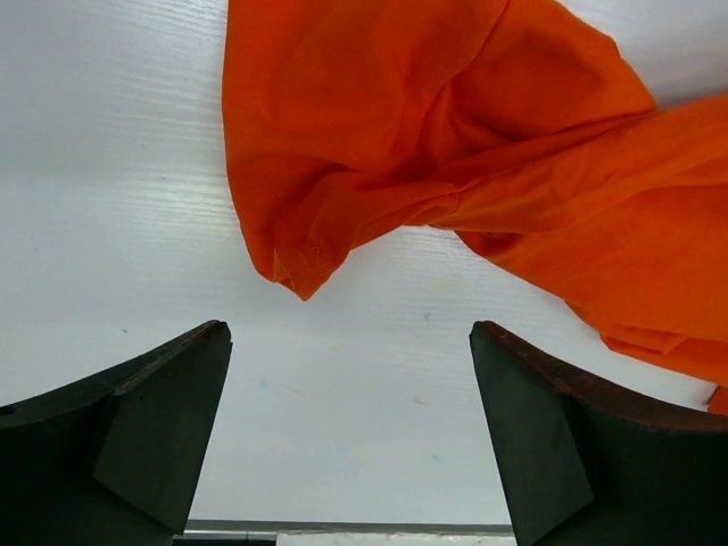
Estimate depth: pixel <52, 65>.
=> About 7.2 inches
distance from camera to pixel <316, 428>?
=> About 11.5 inches
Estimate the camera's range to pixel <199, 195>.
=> About 8.4 inches
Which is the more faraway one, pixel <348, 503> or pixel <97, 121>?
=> Pixel <348, 503>
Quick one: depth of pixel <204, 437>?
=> About 5.0 inches
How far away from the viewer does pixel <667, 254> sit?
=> About 8.2 inches
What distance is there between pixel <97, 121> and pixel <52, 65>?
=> About 1.0 inches
